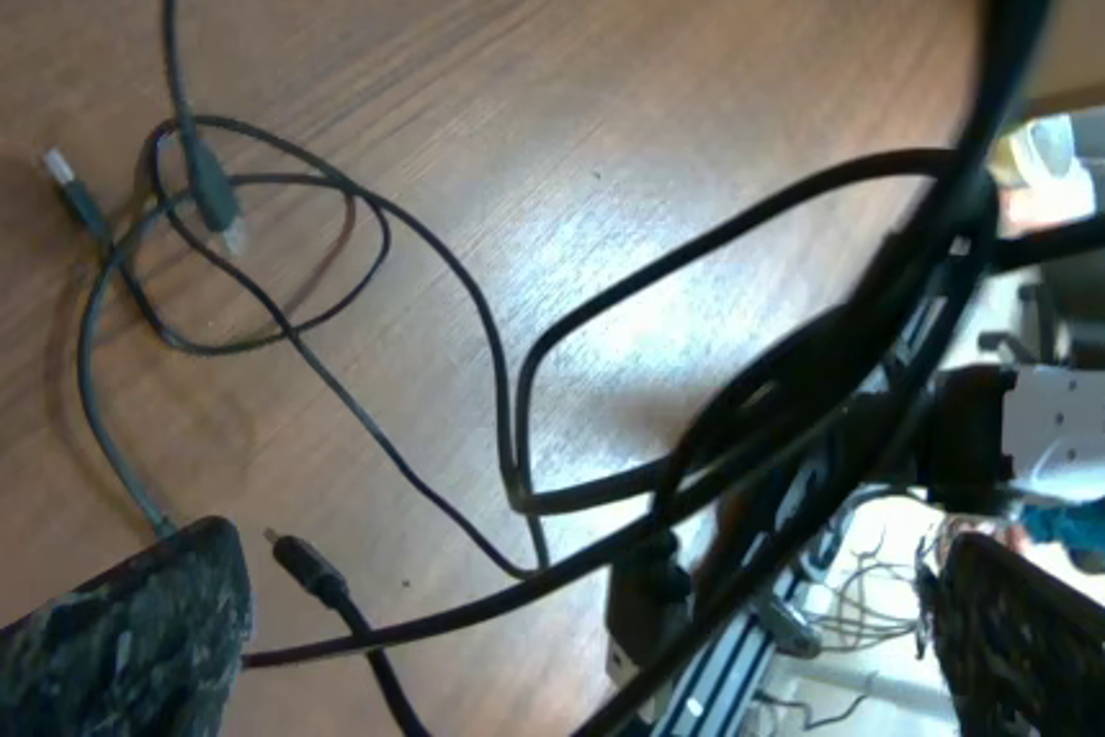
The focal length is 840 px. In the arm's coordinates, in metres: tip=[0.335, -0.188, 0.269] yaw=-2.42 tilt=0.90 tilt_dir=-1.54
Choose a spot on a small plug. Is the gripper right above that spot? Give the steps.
Small plug: pixel (294, 555)
Where the gripper would land: (129, 472)
Offset right in the image ≈ 0.065 m
Offset up in the image ≈ -0.035 m
Image right, in the arm's axes = (cos(yaw), sin(yaw)) = (cos(-2.42), sin(-2.42)) = (-0.751, -0.661)
Image up, in the arm's axes = (-sin(yaw), cos(yaw)) = (0.661, -0.751)
Move = offset right × image right + offset up × image up = 0.065 × (-0.751, -0.661) + (-0.035) × (0.661, -0.751) = (-0.072, -0.017) m
Target = tip + move = (0.335, -0.188) + (-0.072, -0.017) = (0.263, -0.205) m
Length of the move = √((-0.072)² + (-0.017)²) = 0.074 m
Lined up (within 0.02 m)? 0.074 ≥ 0.02, so no
